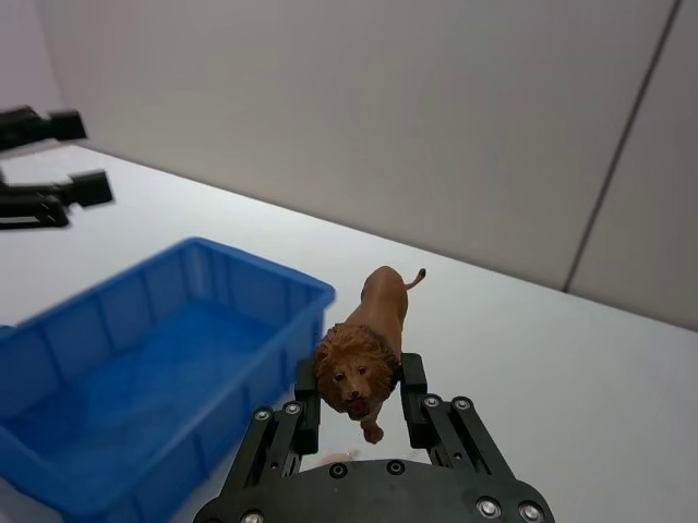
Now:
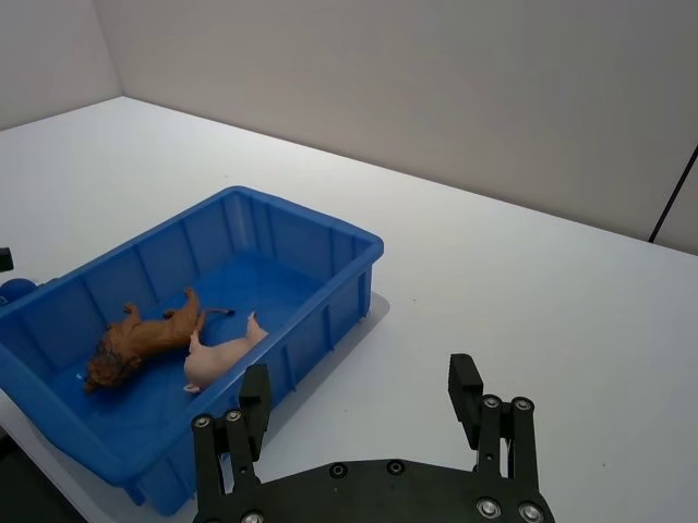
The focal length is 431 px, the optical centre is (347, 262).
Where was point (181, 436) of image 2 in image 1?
[150, 472]
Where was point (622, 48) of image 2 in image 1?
[528, 129]
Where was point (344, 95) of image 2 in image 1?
[295, 156]
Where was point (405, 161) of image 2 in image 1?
[351, 217]
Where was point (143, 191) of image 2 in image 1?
[96, 241]
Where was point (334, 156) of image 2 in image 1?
[285, 210]
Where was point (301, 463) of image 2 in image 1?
hidden
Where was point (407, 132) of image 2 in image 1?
[353, 191]
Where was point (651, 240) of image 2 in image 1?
[565, 289]
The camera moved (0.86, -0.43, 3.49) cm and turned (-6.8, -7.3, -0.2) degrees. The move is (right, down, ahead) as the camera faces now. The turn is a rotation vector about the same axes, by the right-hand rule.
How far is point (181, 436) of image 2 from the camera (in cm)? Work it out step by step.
In image 1: (150, 472)
Lens distortion: small
With the camera's turn undone = (150, 472) rotated by (6.8, 7.3, 0.2) degrees = (220, 403)
Parallax in x = 220 - 181 = 39 px
Pixels from centre = 220 - 347 = -127 px
Depth = (focal length × move right - pixels from centre × move ahead) / parallax = (431 × 0.86 - (-127) × 3.49) / 39 = (370.66 - (-443.23)) / 39 = 813.89 / 39 = 20.9 cm
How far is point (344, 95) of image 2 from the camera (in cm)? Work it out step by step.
In image 1: (295, 156)
Lens distortion: small
With the camera's turn undone = (295, 156) rotated by (6.8, 7.3, 0.2) degrees = (350, 101)
Parallax in x = 350 - 344 = 6 px, too small to triangulate
Estimated depth ≈ 57.3 cm
